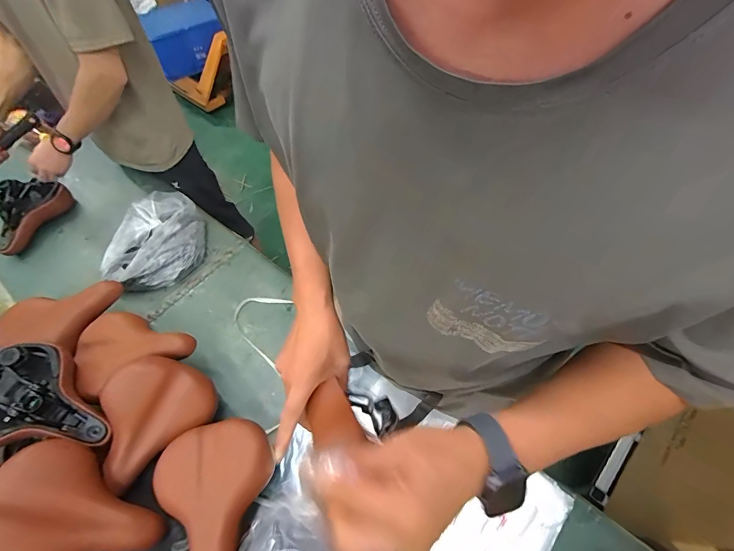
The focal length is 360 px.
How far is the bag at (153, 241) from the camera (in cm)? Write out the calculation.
Edge pixels: (104, 253), (205, 253)
Physical size ≈ 26.6 cm
Size in the image = 205 - 104 = 101 px
Distance = focal length * physical size / size in the image = 360 * 26.6 / 101 = 94.8 cm
